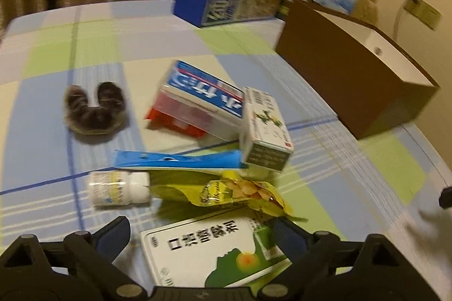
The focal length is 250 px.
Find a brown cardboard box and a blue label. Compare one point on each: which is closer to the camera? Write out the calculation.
Brown cardboard box: pixel (376, 88), depth ≈ 27.1 cm
Blue label: pixel (187, 78), depth ≈ 21.9 cm
Compare the depths: 21.9 < 27.1
Closer: blue label
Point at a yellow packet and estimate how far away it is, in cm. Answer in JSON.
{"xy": [259, 195], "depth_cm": 16.6}
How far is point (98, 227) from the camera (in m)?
0.177
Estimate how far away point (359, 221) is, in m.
0.228
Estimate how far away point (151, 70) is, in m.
0.313
